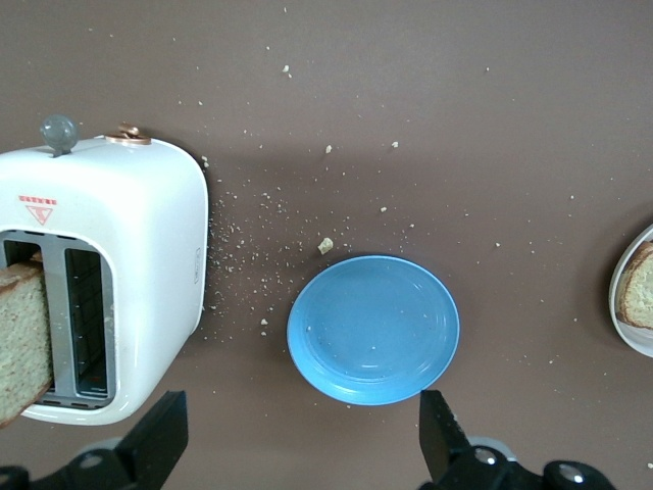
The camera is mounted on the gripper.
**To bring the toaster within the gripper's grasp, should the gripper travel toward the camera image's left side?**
yes

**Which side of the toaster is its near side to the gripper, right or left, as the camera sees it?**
right

